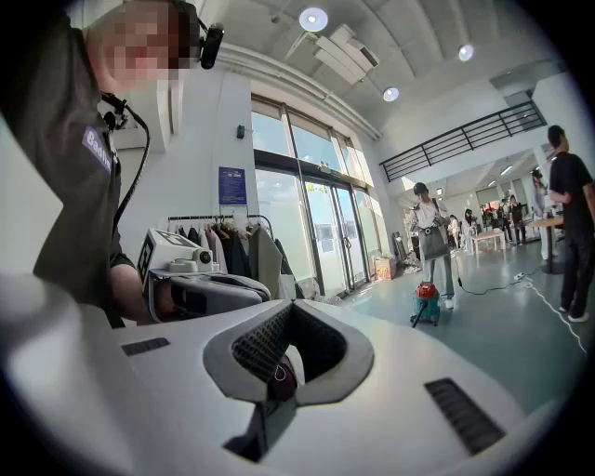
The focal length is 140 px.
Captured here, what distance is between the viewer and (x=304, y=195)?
7.681ft

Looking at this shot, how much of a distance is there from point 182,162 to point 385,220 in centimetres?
452.1

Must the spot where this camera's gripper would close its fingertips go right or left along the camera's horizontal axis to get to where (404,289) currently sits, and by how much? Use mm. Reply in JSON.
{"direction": "right", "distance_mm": 2109}

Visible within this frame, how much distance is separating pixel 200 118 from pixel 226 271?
6.290 ft

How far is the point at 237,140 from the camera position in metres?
1.507

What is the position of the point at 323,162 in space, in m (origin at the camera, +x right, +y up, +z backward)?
(0.619, 1.602, -2.880)

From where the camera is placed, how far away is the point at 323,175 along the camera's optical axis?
8.913 ft

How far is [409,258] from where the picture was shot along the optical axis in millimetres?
3504

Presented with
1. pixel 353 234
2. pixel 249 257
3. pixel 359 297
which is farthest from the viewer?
pixel 353 234

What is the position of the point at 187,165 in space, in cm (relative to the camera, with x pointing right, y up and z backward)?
(-113.7, 71.0, -114.9)

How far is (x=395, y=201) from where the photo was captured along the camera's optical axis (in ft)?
14.495

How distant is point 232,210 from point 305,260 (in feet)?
4.450

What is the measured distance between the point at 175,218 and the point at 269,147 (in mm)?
1939

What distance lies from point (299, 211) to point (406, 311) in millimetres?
2259

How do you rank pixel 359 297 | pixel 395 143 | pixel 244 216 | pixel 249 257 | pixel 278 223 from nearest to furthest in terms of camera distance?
pixel 249 257 < pixel 244 216 < pixel 278 223 < pixel 359 297 < pixel 395 143

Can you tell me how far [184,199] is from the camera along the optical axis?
1.108 meters

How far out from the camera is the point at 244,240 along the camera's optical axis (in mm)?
1029

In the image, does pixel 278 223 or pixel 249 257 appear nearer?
pixel 249 257

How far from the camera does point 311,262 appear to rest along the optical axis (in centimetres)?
224.8

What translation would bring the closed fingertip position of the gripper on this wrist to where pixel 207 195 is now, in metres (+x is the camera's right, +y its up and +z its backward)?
(-0.883, 0.437, -1.132)

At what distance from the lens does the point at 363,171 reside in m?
3.829

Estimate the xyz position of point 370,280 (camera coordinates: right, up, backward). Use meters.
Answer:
(1.848, -1.160, -3.133)

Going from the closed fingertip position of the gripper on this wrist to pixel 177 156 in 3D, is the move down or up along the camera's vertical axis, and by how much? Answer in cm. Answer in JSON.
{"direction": "up", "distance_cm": 87.1}

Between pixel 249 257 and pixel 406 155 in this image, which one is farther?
pixel 406 155

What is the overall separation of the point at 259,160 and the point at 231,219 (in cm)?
121.7

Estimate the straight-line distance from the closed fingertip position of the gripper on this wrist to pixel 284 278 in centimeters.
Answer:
114.0

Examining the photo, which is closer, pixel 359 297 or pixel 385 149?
pixel 359 297
